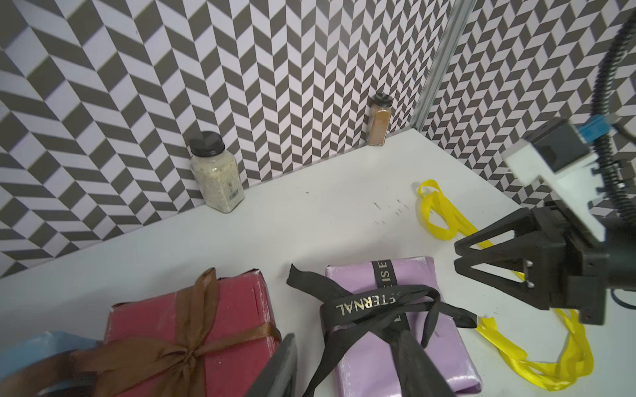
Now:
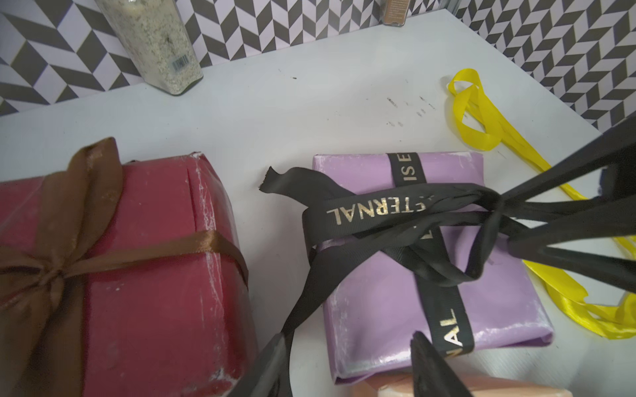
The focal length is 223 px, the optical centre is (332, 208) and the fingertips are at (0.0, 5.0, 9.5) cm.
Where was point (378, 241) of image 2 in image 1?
[367, 326]
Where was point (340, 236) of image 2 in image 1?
[344, 322]
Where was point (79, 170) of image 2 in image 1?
[200, 290]
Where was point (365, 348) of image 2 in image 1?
[361, 395]
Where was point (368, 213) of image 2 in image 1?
[360, 307]
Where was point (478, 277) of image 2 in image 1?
[425, 347]
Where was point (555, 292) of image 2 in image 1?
[504, 353]
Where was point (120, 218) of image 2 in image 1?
[217, 317]
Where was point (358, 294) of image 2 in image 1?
[356, 360]
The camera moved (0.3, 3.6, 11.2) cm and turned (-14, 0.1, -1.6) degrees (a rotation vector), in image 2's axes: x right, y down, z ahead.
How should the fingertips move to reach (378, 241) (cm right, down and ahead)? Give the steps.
Match in image 1: (367, 326)
Lens distortion: small, but non-square pixels can throw off triangulation
Estimated depth ~ 13.5 cm
Right of the camera = (x - centre x) * depth / focal length = (378 - 332) * 13.5 / 223 = 2.8 cm
Down from the camera = (y - centre y) * depth / focal length = (241 - 208) * 13.5 / 223 = 2.0 cm
From the fingertips = (right, down, depth) - fingertips = (2.8, 2.0, 13.5) - (0.0, 5.0, 9.5) = (2.8, -3.0, 4.0) cm
Between the fingers? no
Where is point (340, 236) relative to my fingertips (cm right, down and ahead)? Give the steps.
Match in image 1: (344, 322)
Lens distortion: small, but non-square pixels can throw off triangulation
Estimated depth ~ 14.1 cm
Right of the camera = (x - centre x) * depth / focal length = (340 - 332) * 14.1 / 223 = 0.5 cm
Down from the camera = (y - centre y) * depth / focal length = (236 - 208) * 14.1 / 223 = 1.8 cm
From the fingertips = (right, down, depth) - fingertips = (0.5, 1.8, 14.1) - (0.0, 5.0, 9.5) = (0.5, -3.2, 4.6) cm
Between the fingers? no
